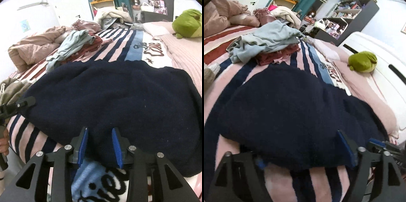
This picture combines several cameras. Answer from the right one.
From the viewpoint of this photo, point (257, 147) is 3.3 inches away.
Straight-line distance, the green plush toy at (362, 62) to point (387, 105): 14.8 inches.
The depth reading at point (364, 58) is 24.1 inches.
